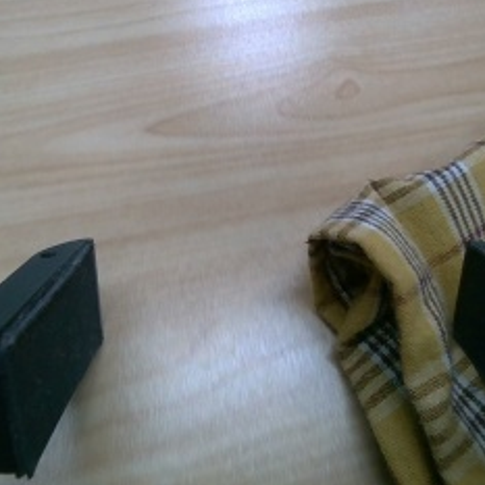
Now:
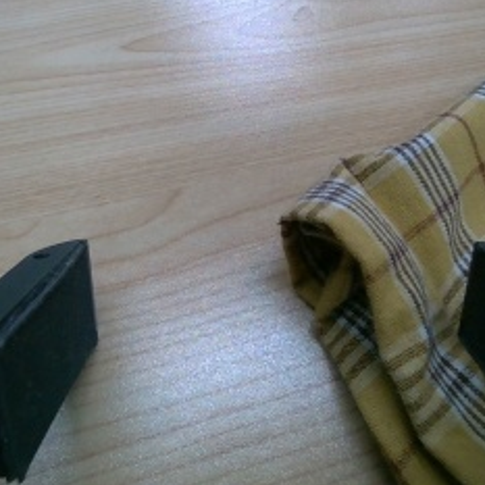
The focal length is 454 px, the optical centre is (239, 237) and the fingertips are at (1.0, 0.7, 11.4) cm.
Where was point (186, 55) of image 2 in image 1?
[219, 140]
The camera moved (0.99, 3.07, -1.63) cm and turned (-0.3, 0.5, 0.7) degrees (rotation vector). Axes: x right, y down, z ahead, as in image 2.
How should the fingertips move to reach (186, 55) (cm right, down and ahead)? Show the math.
Same point in image 1: (219, 140)
Lens distortion: small
With the camera's turn undone = (219, 140) rotated by (0.3, -0.5, -0.7) degrees = (214, 138)
Shift in y = 138 - 55 = 83 px
Pixels from centre = 138 - 237 = -99 px
Depth = (focal length * move down - pixels from centre * move ahead) / shift = (454 * 3.07 - (-99) * (-1.63)) / 83 = (1393.78 - 161.37) / 83 = 1232.41 / 83 = 14.8 cm
Right of the camera = (x - centre x) * depth / focal length = (186 - 239) * 14.8 / 454 = -1.7 cm
Down from the camera = (y - centre y) * depth / focal length = (55 - 237) * 14.8 / 454 = -5.9 cm
Offset = (right, down, depth) - fingertips = (-1.7, -5.9, 14.8) - (1.0, 0.7, 11.4) = (-2.7, -6.6, 3.4) cm
Is that point where the fingertips would close? no
